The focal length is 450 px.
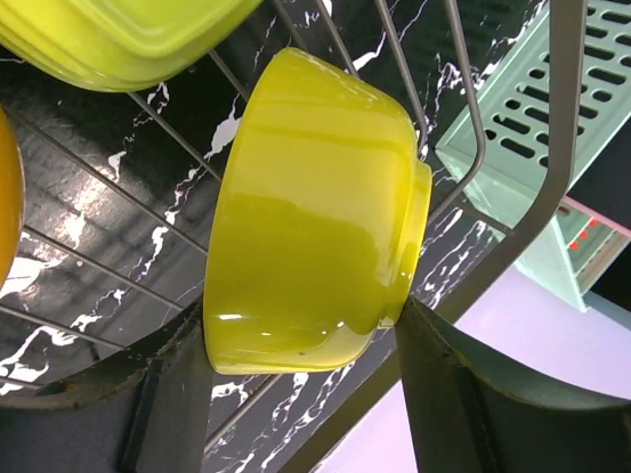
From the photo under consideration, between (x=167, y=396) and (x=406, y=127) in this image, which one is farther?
(x=406, y=127)

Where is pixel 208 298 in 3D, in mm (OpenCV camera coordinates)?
(-26, 15, 109)

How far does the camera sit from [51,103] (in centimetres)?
15.8

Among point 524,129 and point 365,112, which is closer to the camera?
point 365,112

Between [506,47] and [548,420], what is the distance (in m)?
0.306

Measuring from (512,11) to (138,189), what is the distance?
251 millimetres

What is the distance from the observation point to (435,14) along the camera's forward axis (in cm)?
24.4

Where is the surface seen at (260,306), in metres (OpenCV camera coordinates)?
(-0.014, 0.017, 0.111)

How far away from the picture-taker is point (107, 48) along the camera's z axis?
0.099 meters

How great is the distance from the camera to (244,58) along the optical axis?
193 mm

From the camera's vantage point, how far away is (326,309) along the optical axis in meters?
0.114

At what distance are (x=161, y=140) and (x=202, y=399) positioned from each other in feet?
0.389

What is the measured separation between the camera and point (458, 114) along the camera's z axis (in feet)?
1.005

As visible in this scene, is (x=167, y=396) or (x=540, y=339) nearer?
(x=167, y=396)

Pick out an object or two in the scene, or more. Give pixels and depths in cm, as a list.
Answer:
- lime green bowl [104,11]: 9.2 cm
- yellow-green bowl [310,218]: 10.9 cm

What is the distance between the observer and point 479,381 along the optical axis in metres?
0.076

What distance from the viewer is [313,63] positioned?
128mm
